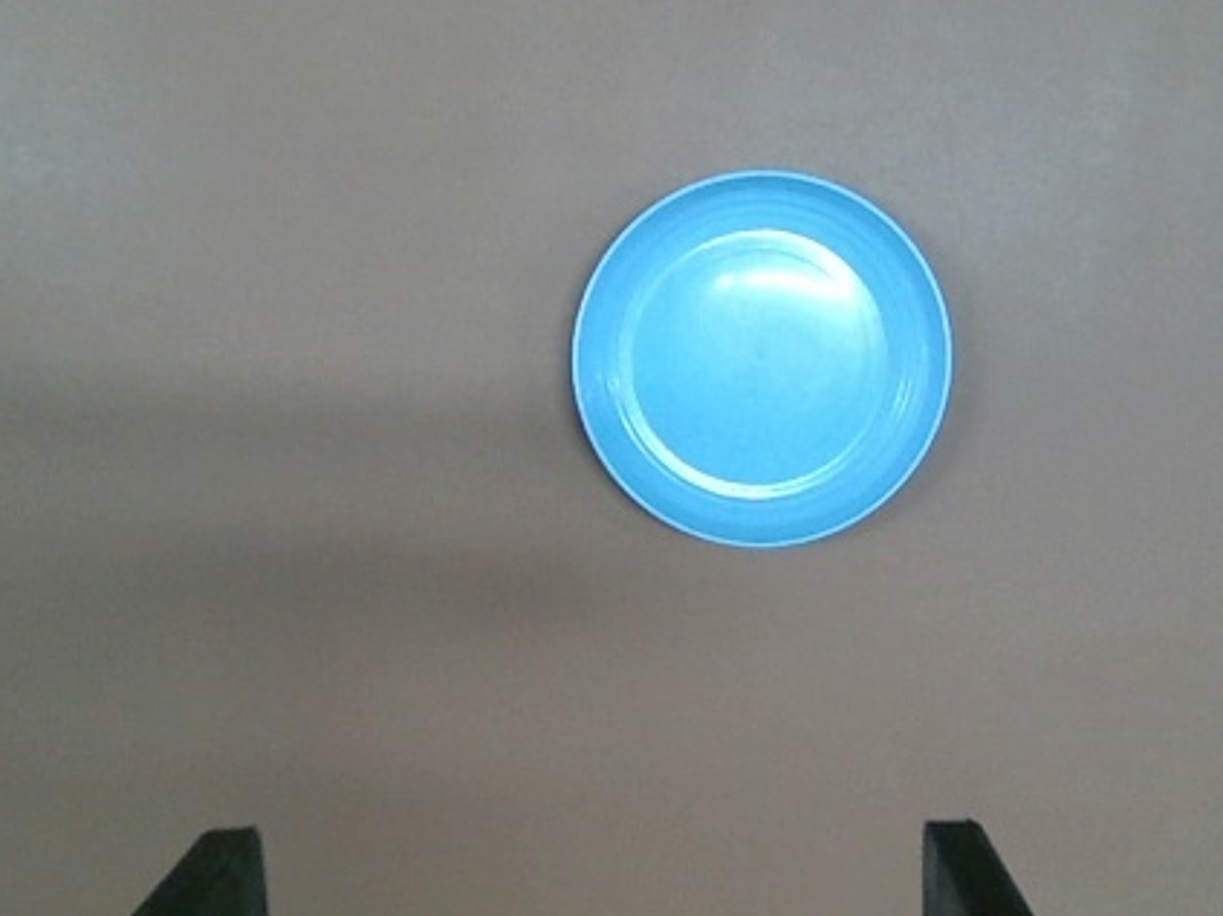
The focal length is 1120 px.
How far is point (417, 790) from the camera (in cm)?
64.8
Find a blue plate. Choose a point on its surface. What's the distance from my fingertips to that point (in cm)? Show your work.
Where the fingertips would meet: at (597, 839), depth ~ 16.4 cm
Blue plate: at (764, 353), depth ~ 60.2 cm
Forward = object depth - fingertip depth = 60.2 - 16.4 = 43.8 cm
Right of the fingertips ~ 6.1 cm
Down from the fingertips ~ -10.2 cm
Straight-line distance = sqrt(forward**2 + right**2 + down**2) = sqrt(43.8**2 + 6.1**2 + (-10.2)**2) = 45.4 cm
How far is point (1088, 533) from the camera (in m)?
0.61
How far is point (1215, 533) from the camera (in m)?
0.61
